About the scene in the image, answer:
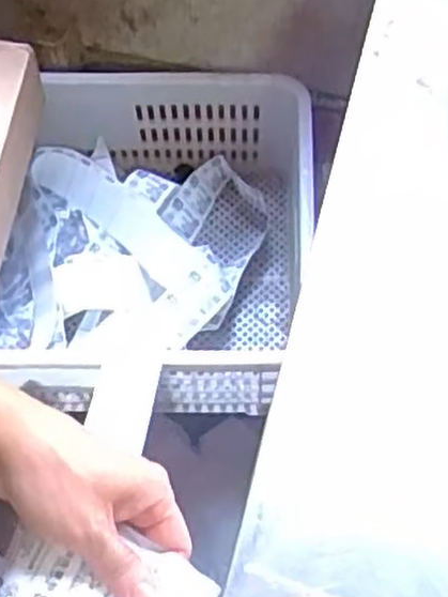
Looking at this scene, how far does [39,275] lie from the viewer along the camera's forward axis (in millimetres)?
1043

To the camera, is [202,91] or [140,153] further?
[140,153]

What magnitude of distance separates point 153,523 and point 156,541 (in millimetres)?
12

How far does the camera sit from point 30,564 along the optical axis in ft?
1.247

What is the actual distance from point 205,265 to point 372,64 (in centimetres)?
43.1

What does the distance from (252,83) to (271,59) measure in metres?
0.148

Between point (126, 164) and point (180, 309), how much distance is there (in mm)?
291

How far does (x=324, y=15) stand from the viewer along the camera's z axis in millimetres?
1059

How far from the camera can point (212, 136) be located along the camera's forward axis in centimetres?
112.2

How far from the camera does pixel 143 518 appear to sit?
15.29 inches

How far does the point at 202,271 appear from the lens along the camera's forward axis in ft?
3.242

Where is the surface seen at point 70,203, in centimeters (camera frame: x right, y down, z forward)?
(-21.8, -13.2, 114.3)

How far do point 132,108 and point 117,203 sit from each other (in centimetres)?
12.8

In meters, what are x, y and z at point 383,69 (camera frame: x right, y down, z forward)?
(0.123, -0.174, 0.610)

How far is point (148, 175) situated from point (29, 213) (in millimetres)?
167

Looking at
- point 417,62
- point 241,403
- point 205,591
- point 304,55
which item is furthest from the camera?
point 304,55

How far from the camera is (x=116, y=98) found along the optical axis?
1067mm

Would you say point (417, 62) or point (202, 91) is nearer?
point (417, 62)

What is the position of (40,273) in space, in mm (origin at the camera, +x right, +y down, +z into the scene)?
(-240, -30, 1043)

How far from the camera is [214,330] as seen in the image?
1.039m

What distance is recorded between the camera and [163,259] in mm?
1028

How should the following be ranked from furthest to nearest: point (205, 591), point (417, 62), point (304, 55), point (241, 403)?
1. point (304, 55)
2. point (241, 403)
3. point (417, 62)
4. point (205, 591)
